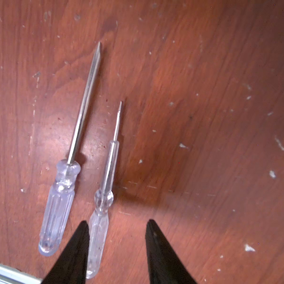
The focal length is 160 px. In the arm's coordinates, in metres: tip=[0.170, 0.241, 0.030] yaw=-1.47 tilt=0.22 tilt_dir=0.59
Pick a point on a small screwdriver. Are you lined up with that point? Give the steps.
Small screwdriver: pixel (99, 228)
Spot straight below the gripper: (124, 207)
Gap right in the picture ≈ -0.018 m
Gap up in the picture ≈ -0.016 m
Picture right, in the arm's axes = (cos(yaw), sin(yaw)) = (cos(-1.47), sin(-1.47)) = (0.101, -0.995)
Picture up, in the arm's axes = (-sin(yaw), cos(yaw)) = (0.995, 0.101)
Move = gap right · picture right + gap up · picture up = -0.018 · (0.101, -0.995) + (-0.016) · (0.995, 0.101) = (-0.018, 0.016) m
New position = tip + move = (0.170, 0.241) + (-0.018, 0.016) = (0.152, 0.257) m
Distance to move = √((-0.018)² + 0.016²) = 0.024 m
Lined up (within 0.02 m)? 0.024 ≥ 0.02, so no
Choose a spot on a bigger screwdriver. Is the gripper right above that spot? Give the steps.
Bigger screwdriver: pixel (59, 207)
Spot straight below the gripper: (124, 207)
Gap right in the picture ≈ -0.046 m
Gap up in the picture ≈ 0.000 m
Picture right, in the arm's axes = (cos(yaw), sin(yaw)) = (cos(-1.47), sin(-1.47)) = (0.101, -0.995)
Picture up, in the arm's axes = (-sin(yaw), cos(yaw)) = (0.995, 0.101)
Move = gap right · picture right + gap up · picture up = -0.046 · (0.101, -0.995) + 0.000 · (0.995, 0.101) = (-0.005, 0.046) m
New position = tip + move = (0.170, 0.241) + (-0.005, 0.046) = (0.165, 0.287) m
Distance to move = √((-0.005)² + 0.046²) = 0.046 m
Lined up (within 0.02 m)? 0.046 ≥ 0.02, so no
